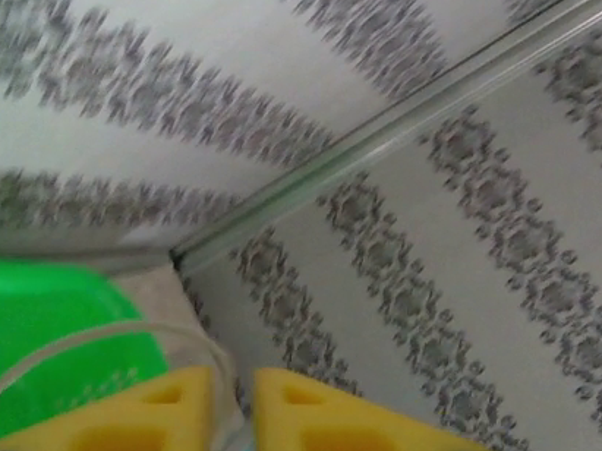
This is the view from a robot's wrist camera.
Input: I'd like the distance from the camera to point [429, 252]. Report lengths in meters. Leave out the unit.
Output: 0.654
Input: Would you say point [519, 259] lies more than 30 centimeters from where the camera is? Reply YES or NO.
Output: YES
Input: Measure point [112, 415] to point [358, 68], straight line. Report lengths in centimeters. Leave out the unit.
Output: 45.5
